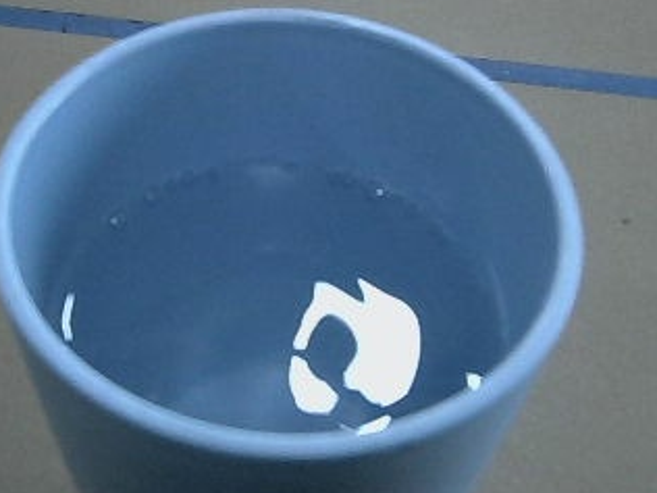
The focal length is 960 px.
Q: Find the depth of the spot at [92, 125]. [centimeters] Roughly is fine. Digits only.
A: 15
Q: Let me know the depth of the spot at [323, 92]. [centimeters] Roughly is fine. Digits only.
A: 16
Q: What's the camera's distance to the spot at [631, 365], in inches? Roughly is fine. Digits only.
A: 10
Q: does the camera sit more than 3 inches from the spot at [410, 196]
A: yes
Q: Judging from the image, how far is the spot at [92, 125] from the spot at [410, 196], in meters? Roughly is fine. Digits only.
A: 0.06
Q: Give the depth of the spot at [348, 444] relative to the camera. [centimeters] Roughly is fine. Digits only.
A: 11
